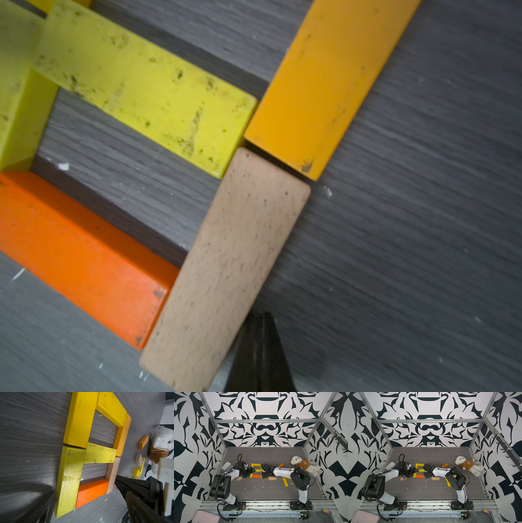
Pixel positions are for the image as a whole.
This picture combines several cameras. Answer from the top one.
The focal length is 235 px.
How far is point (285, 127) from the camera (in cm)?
7.9
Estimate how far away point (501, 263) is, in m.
0.082
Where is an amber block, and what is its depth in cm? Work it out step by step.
Position in the image: (324, 75)
Opposite edges: (297, 34), (375, 79)
Span in the image = √((375 - 297)² + (79 - 34)²) = 90 px
True span ≈ 2.9 cm
Depth = focal length · true span / span in the image = 235 · 2.9 / 90 = 7.6 cm
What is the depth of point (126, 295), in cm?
9.2
